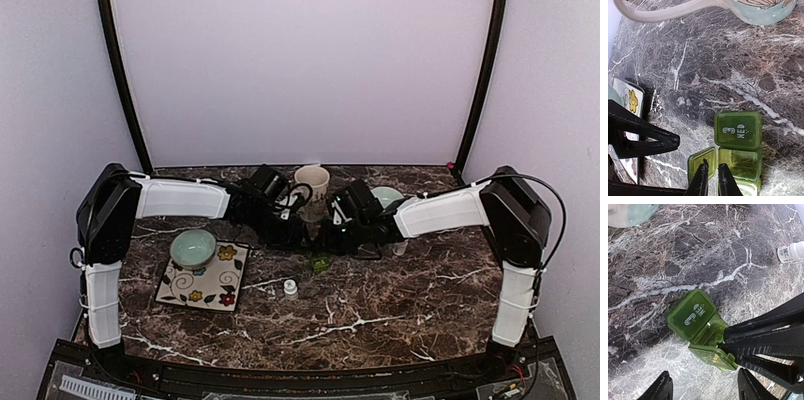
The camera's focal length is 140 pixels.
Input: Camera-to-point at (761, 106) range?
Output: Depth: 0.119 m.
Input: I'm wondering how far the teal mug near (761, 8) is from the point at (700, 39).
Output: I get 0.095 m.
Input: Estimate how far from the lens the teal mug near (761, 8) is.
Output: The depth is 0.090 m.
